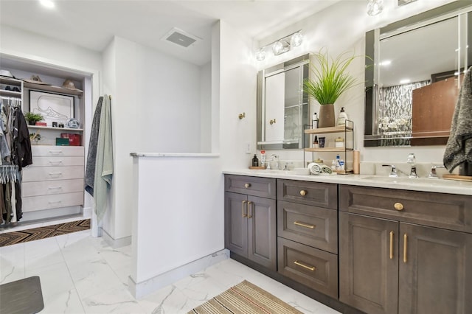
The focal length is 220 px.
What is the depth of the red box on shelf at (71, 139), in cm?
390.2
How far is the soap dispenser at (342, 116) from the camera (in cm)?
184.3
